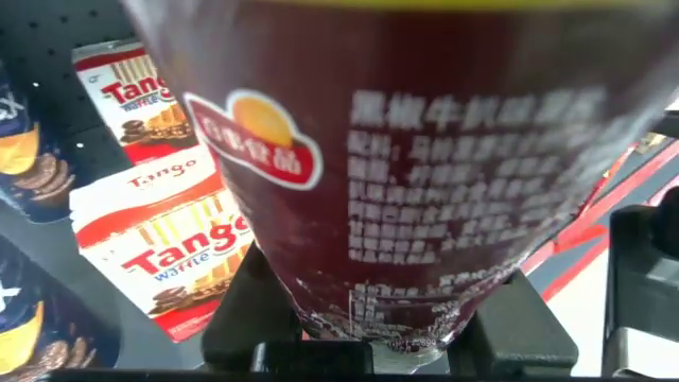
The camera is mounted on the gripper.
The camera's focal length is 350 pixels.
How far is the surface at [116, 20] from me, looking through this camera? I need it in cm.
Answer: Its depth is about 26.8 cm.
